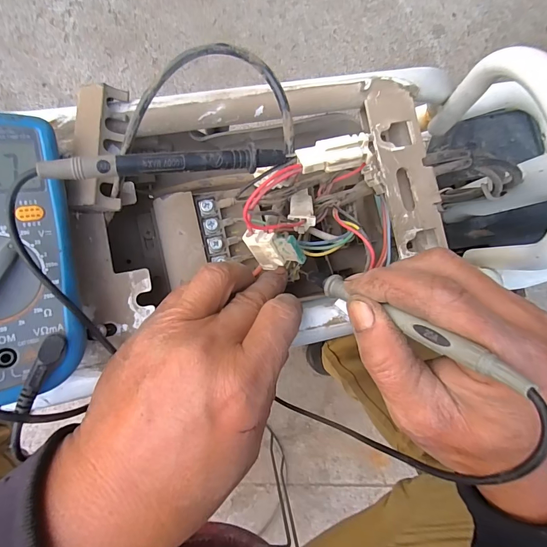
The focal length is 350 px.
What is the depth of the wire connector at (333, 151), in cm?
17.6
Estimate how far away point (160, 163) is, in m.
0.157
